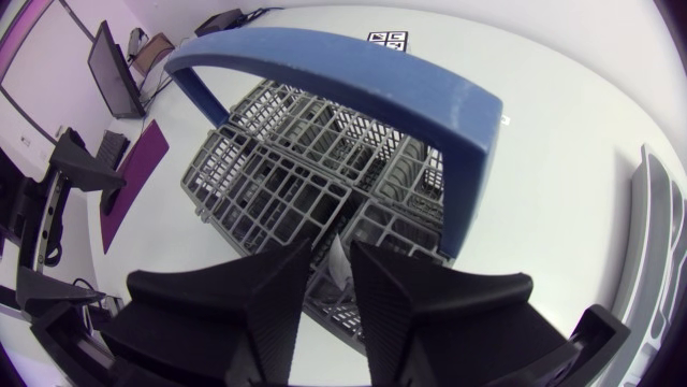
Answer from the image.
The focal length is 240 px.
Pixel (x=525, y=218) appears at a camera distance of 198 mm.
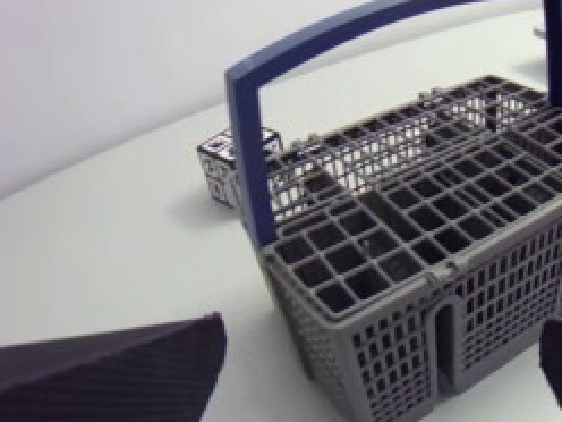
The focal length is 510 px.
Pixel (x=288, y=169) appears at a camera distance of 304 mm.
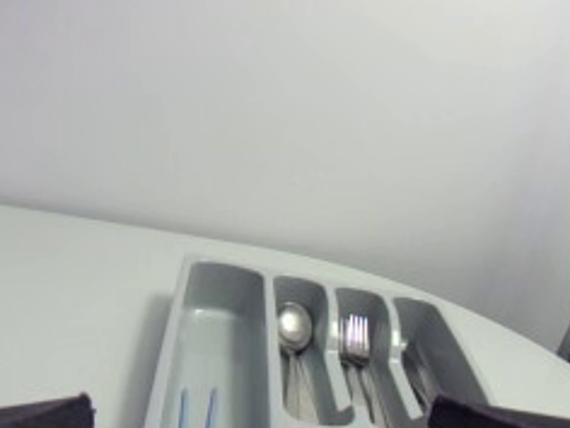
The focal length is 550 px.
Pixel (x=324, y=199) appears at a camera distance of 810 mm.
